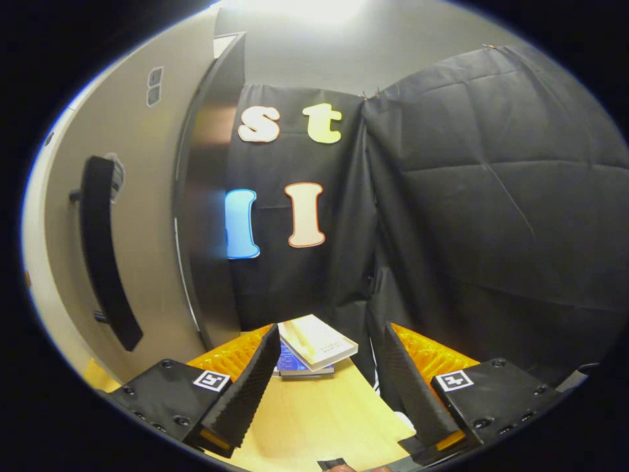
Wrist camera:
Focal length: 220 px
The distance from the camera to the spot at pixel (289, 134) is 77.6 cm.
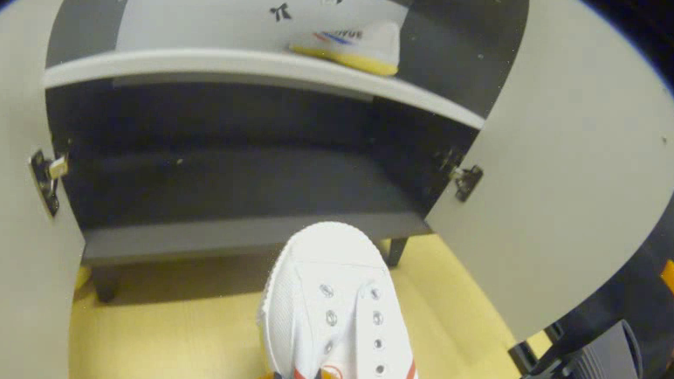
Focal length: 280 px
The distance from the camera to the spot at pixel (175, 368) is 17.3 cm.
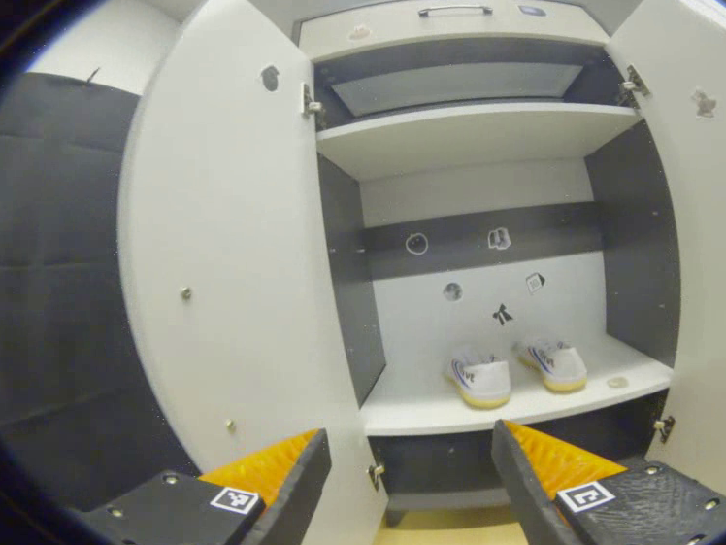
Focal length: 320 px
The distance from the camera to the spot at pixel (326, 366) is 35.0 cm.
